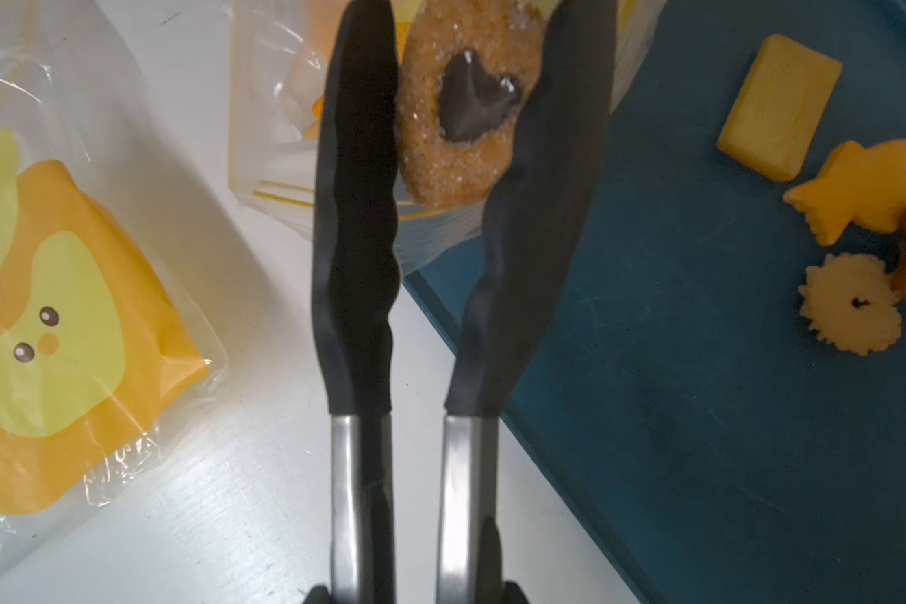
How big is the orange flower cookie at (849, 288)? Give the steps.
Actual size ≈ 4.0 cm
Edges: (848, 254), (852, 351)
Apparent size = √((852 − 848)² + (351 − 254)²) = 97 px
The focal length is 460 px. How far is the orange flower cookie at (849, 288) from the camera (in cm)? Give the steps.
Distance from the camera = focal length × actual size / apparent size = 460 × 4.0 / 97 = 19.0 cm
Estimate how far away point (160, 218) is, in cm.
21.8
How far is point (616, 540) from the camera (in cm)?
20.5
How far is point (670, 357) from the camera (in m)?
0.209
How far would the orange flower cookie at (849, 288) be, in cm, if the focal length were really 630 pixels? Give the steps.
Distance from the camera = focal length × actual size / apparent size = 630 × 4.0 / 97 = 26.0 cm
